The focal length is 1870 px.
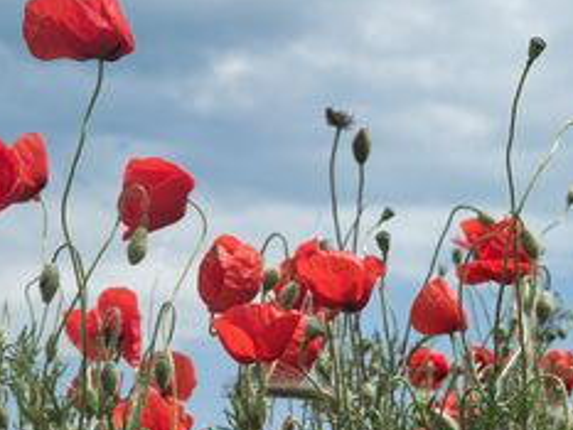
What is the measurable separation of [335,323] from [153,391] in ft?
1.31

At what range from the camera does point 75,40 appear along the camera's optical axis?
10.6 feet

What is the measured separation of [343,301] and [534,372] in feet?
1.25

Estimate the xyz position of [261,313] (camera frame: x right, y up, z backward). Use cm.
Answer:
(-4, -17, -320)

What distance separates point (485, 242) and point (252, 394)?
25.3 inches

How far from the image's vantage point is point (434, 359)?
488 centimetres

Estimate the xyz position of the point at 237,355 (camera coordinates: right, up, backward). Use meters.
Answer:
(-0.08, -0.24, -3.20)

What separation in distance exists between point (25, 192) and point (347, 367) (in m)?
0.81

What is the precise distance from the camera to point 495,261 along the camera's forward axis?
394 centimetres

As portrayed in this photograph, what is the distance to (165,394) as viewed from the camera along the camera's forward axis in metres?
3.84

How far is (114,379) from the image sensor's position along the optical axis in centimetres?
320

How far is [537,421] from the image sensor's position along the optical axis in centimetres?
357

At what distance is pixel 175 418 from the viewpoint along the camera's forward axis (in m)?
3.52

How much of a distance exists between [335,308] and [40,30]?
800mm

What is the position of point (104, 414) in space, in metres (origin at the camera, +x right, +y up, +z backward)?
(-0.31, -0.34, -3.17)

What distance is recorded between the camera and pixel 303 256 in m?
3.66

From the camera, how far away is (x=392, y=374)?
3406 millimetres

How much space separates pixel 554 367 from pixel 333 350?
156 cm
